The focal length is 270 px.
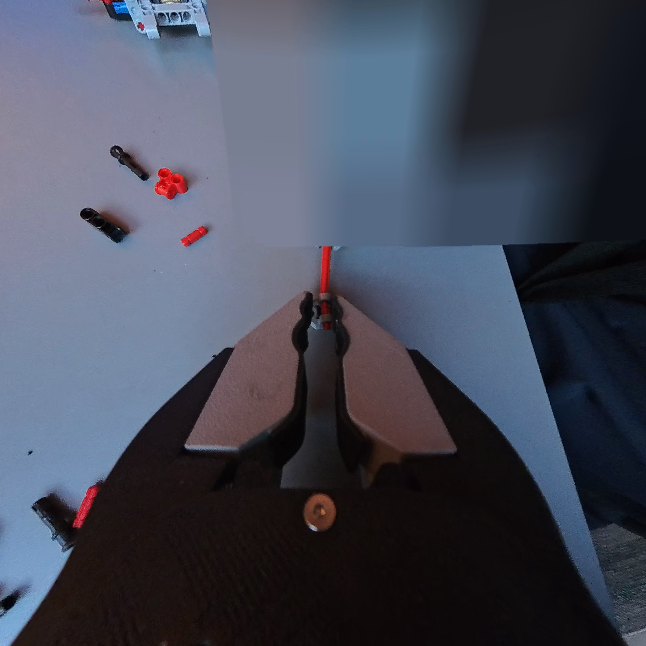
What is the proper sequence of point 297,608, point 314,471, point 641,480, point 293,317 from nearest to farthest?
point 297,608 → point 293,317 → point 314,471 → point 641,480

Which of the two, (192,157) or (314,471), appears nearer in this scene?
(314,471)

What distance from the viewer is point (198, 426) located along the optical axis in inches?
2.72

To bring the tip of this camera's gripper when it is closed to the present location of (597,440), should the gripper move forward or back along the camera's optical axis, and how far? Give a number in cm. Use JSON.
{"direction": "forward", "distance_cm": 1.9}

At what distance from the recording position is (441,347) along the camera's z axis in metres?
0.16

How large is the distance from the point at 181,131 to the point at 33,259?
0.12m

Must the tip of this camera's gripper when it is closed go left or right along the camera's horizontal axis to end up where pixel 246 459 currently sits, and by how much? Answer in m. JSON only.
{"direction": "left", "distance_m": 0.018}

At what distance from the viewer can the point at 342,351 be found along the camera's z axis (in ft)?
0.34

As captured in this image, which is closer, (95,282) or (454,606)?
(454,606)

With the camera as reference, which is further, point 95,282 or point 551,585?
point 95,282

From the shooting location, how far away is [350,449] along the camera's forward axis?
7.5cm

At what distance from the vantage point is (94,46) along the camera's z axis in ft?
0.61

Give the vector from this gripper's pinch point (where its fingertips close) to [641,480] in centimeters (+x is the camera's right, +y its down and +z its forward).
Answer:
(18.7, 10.7, 0.7)

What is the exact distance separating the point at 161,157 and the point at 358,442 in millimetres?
203

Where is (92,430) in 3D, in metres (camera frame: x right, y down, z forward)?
(-0.108, 0.051, 0.128)

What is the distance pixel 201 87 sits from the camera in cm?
19.0

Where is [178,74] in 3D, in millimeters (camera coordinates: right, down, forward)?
(-102, -175, 191)

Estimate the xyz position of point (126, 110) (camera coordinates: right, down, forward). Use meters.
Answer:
(-0.129, -0.139, 0.177)

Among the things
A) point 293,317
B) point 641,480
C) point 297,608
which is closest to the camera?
point 297,608

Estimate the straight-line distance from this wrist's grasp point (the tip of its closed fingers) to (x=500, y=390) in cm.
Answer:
12.0

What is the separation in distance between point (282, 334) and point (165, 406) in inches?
1.71

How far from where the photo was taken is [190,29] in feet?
0.67

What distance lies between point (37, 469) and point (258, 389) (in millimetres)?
125

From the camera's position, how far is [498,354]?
168 mm

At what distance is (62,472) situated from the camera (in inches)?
4.79

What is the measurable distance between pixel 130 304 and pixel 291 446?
0.415ft

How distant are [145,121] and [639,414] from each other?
34.5 centimetres
